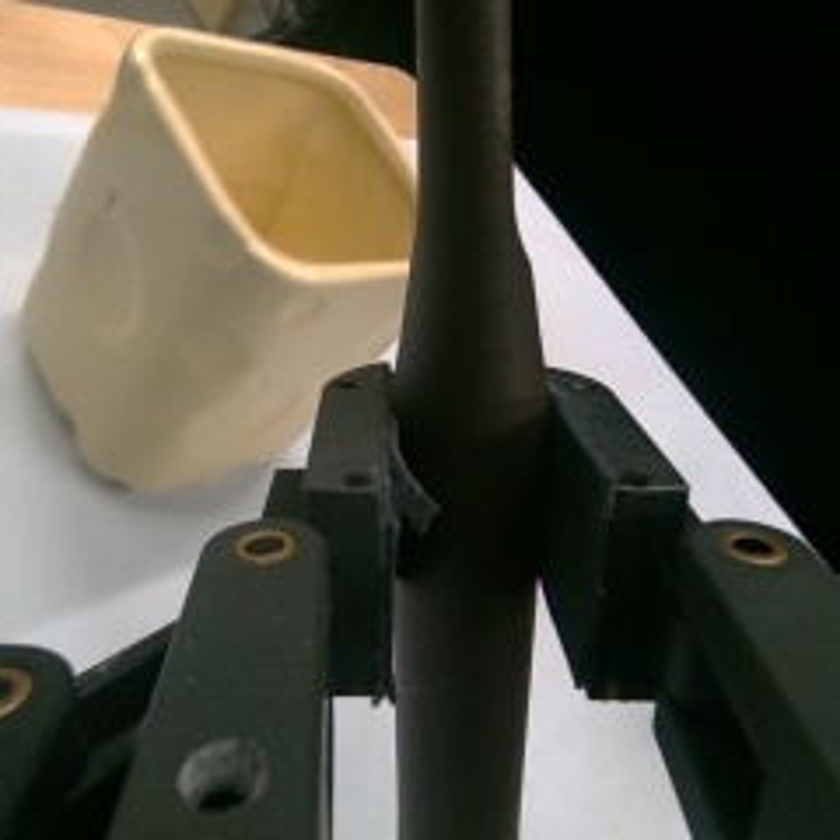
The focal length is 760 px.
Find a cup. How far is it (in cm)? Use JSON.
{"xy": [218, 285], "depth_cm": 16.9}
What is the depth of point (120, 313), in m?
0.195
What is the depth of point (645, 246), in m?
1.184
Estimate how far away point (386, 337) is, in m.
0.217
